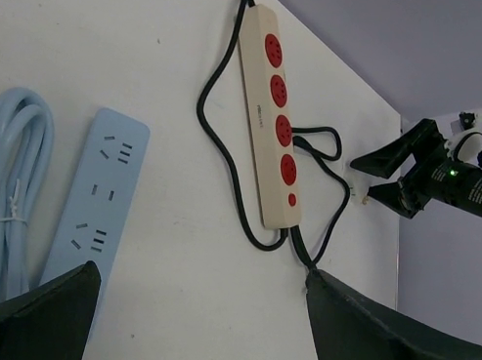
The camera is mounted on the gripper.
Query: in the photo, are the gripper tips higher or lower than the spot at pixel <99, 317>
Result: Higher.
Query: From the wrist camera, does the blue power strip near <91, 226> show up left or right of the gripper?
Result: Left.
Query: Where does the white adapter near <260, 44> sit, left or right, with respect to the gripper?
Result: Right.
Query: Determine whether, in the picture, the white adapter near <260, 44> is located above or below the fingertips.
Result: Above.
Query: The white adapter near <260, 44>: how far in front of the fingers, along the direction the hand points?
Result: About 33.9 centimeters.
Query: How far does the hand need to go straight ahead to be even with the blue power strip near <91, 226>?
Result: About 9.2 centimeters.
